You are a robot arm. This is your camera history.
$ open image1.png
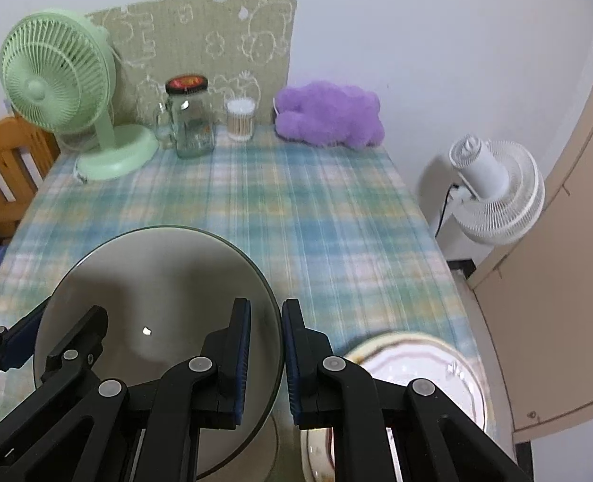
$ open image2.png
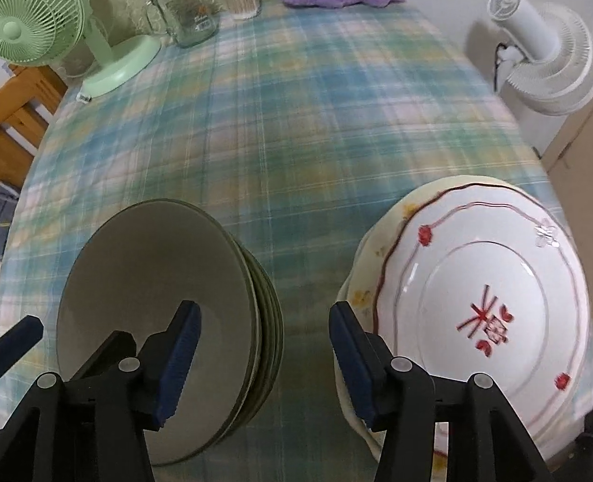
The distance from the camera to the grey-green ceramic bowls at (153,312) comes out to 0.129 m.
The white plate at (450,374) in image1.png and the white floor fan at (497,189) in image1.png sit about 0.516 m from each other.
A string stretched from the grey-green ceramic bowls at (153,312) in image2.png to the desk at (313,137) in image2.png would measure 0.210 m.
